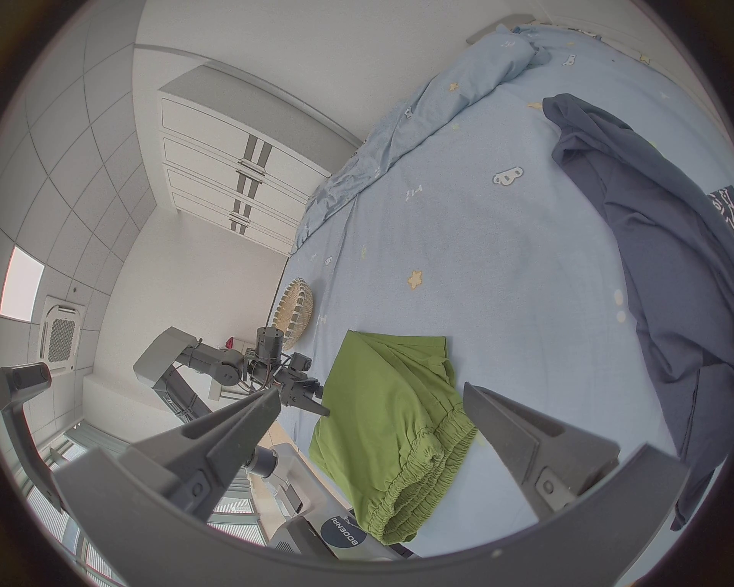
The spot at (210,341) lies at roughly 268.8 centimeters from the camera.
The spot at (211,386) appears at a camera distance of 251.5 centimeters.
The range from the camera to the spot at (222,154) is 112.5 centimeters.
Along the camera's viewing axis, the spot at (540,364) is 15.4 centimeters out.
